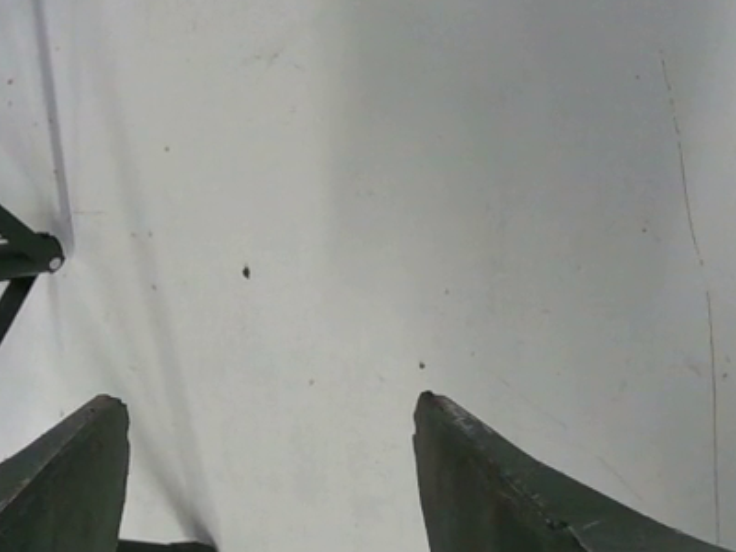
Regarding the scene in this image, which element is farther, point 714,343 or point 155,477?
point 155,477

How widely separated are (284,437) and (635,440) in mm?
151

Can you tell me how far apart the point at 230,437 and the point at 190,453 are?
32 millimetres

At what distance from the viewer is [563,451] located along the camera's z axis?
0.955 ft

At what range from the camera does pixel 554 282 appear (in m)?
0.28

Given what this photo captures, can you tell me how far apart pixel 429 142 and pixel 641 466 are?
0.442 feet

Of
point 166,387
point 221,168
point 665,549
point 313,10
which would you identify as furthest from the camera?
point 166,387

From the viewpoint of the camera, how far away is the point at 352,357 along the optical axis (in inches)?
12.97

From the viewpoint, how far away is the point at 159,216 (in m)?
0.37

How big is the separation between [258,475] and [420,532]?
85 mm

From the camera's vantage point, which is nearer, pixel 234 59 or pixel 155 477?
pixel 234 59

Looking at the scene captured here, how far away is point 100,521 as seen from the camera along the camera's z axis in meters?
0.12

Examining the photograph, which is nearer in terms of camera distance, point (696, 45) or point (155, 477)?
point (696, 45)

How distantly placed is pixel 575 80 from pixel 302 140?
0.355 ft

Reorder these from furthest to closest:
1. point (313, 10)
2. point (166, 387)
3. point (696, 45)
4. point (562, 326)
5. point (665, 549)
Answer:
point (166, 387)
point (313, 10)
point (562, 326)
point (696, 45)
point (665, 549)

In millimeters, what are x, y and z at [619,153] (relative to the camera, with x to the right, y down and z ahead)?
(78, -39, 265)

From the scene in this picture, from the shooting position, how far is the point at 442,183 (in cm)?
29.6

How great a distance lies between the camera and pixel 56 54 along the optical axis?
38.5cm

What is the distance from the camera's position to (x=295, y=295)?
1.110 feet

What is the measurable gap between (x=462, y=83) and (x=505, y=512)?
0.21 m

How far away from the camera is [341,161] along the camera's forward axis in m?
0.32

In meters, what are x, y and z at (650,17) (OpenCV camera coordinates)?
(0.084, -0.077, 0.254)

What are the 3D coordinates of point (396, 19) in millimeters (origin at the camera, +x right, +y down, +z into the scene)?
(9, -92, 294)
